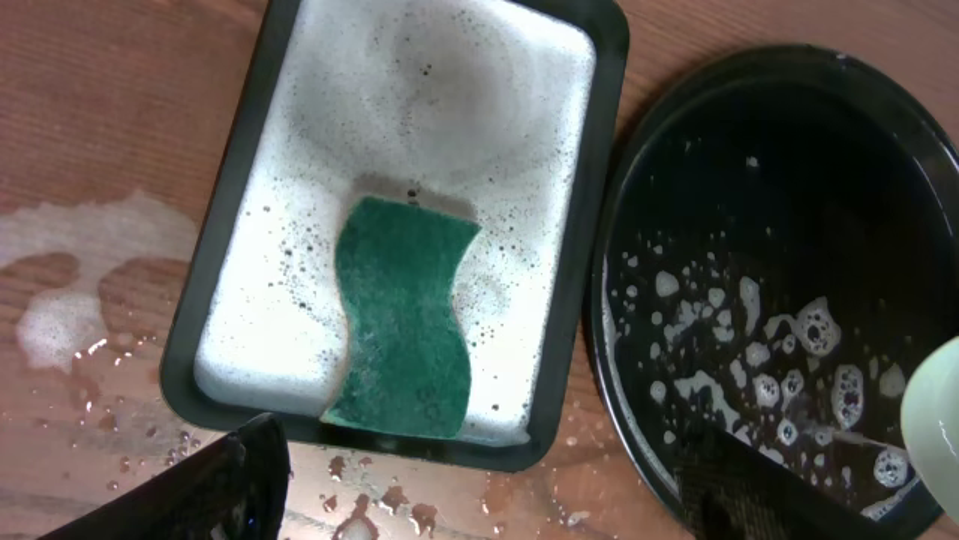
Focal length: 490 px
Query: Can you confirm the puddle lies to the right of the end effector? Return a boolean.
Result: false
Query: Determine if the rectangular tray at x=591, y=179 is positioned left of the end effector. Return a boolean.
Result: false
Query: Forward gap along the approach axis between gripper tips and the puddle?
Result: 132 mm ahead.
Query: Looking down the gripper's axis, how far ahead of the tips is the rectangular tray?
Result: Looks like 218 mm.
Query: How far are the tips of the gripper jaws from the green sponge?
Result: Close to 151 mm.
